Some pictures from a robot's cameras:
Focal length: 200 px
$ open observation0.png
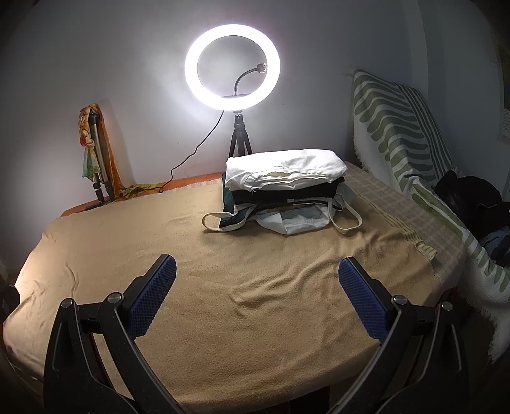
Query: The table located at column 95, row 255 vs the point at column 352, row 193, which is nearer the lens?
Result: The table located at column 95, row 255.
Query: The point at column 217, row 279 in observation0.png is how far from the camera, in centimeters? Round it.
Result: Approx. 30 centimetres.
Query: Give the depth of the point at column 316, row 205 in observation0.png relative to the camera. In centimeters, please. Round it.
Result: Approx. 42 centimetres.
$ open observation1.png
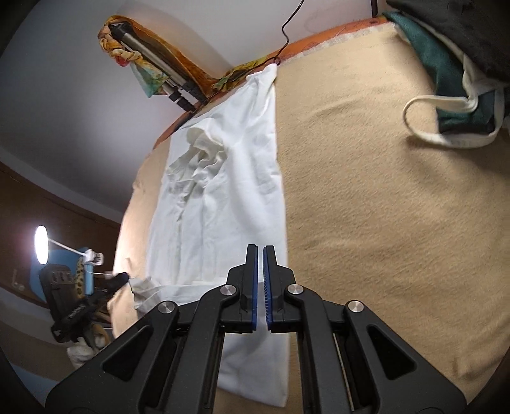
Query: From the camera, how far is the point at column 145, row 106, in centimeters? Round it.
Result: Approx. 47 centimetres.
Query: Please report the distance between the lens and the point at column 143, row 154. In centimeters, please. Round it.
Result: Approx. 68 centimetres.
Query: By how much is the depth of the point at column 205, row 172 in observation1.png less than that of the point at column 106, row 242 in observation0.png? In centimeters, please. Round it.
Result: 11 centimetres.
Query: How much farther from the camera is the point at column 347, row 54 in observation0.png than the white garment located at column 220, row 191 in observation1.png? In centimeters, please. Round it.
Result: 35 centimetres.
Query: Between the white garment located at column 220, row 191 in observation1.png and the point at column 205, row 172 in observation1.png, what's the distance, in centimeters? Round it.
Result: Approx. 4 centimetres.
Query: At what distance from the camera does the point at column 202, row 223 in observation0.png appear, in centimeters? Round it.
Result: Approx. 43 centimetres.
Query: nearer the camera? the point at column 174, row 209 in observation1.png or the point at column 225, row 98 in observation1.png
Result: The point at column 174, row 209 in observation1.png.
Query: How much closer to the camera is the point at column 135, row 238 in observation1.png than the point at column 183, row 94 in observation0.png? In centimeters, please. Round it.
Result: 14 centimetres.
